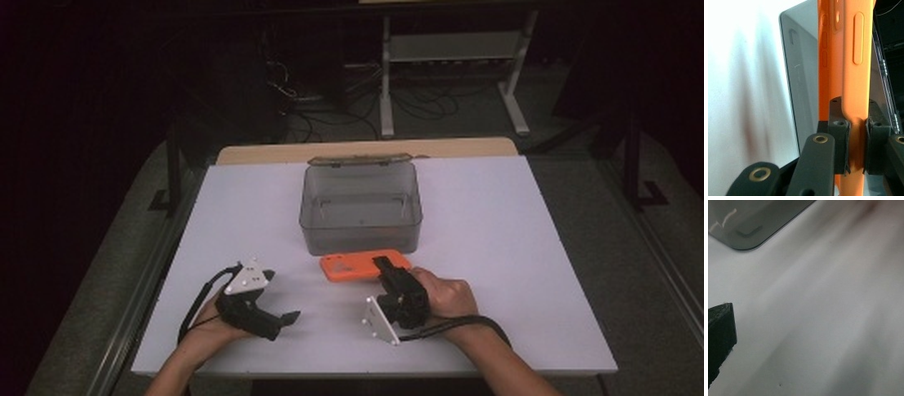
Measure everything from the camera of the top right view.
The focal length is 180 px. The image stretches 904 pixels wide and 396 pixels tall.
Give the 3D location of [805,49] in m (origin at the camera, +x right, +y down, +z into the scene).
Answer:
(0.000, -0.069, 0.256)

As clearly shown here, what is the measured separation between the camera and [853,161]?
0.078m

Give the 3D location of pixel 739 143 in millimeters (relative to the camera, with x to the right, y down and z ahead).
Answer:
(-46, 32, 132)

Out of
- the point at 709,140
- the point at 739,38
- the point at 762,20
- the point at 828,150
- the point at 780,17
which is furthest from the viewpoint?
the point at 780,17

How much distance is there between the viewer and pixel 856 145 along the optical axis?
7.7 centimetres

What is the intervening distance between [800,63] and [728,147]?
0.141m

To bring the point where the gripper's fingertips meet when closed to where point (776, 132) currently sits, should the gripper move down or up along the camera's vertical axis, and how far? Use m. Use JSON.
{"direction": "down", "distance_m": 0.025}

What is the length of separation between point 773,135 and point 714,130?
0.054m

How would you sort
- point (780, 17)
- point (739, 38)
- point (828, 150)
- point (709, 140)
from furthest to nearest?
point (780, 17) → point (739, 38) → point (709, 140) → point (828, 150)

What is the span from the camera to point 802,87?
0.225 m

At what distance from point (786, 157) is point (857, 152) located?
109 millimetres

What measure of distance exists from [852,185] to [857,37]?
0.215ft

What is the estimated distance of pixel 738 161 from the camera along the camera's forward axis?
0.129m

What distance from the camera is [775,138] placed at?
0.543 ft

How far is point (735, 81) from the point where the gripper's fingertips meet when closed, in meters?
0.086

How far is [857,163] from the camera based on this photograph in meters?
0.078

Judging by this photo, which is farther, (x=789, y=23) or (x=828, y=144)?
(x=789, y=23)

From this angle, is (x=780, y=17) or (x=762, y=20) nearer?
(x=762, y=20)

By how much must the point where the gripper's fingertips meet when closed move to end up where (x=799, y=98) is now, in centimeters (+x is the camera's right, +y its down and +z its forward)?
(-3.3, -0.6, 10.4)

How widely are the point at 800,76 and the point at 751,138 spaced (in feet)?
0.358

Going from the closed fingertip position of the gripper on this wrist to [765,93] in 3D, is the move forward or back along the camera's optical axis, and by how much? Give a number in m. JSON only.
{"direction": "forward", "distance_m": 0.057}

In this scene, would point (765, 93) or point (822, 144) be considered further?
point (765, 93)

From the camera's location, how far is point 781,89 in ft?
0.620

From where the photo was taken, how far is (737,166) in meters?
0.127

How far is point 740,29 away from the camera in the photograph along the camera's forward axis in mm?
157

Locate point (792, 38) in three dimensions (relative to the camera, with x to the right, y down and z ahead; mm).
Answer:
(-16, -75, 229)
